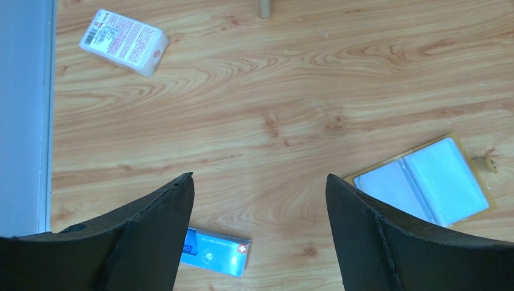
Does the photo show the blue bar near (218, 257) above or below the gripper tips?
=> below
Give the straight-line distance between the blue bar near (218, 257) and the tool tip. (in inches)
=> 7.6
